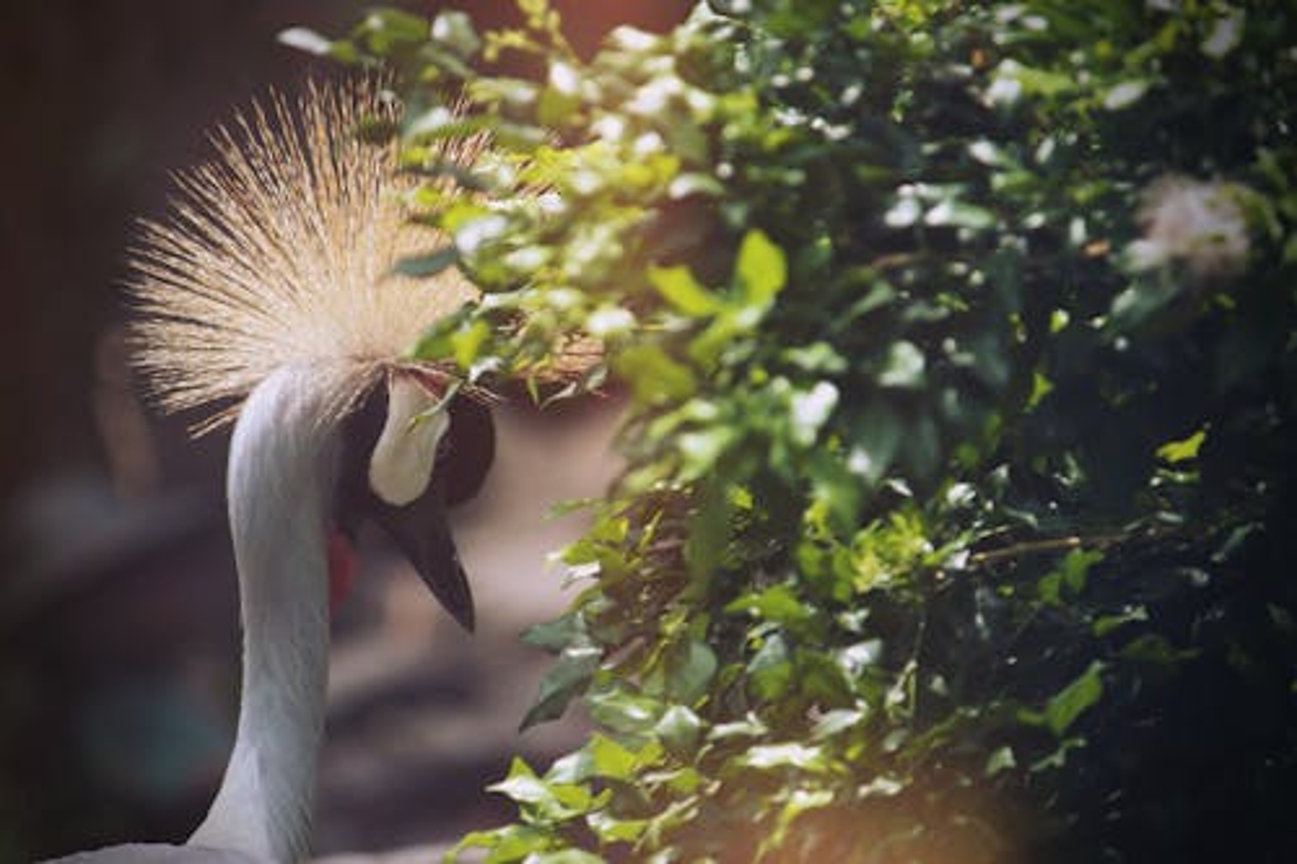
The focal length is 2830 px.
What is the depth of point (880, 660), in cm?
76.8
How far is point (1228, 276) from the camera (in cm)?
71.1
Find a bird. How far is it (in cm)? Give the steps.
Position in the image: (299, 416)
Edge pixels: (284, 860), (315, 89)
Size in the image = sqrt((315 - 284)^2 + (860 - 89)^2) = 772 px
True size: about 27.0 cm
Distance = focal length * true size / size in the image = 2830 * 27.0 / 772 = 99.0 cm
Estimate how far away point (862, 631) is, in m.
0.774
